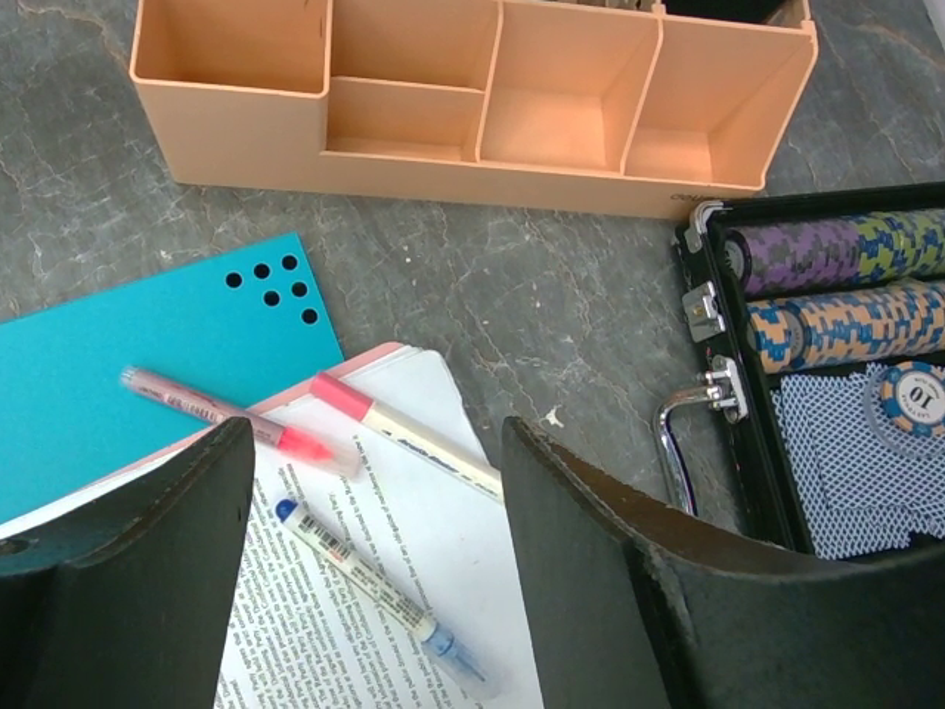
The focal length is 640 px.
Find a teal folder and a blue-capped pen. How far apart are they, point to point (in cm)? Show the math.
Teal folder: at (11, 420), depth ≈ 29.6 cm
Blue-capped pen: at (449, 653), depth ≈ 29.7 cm
Difference across the image ≈ 23.2 cm
Depth difference = 29.7 - 29.6 = 0.1 cm
Total distance = sqrt(difference across the image^2 + depth difference^2) = sqrt(23.2^2 + 0.1^2) = 23.2 cm
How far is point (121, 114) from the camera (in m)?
0.359
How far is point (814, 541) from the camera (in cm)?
32.4
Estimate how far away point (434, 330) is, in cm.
35.1
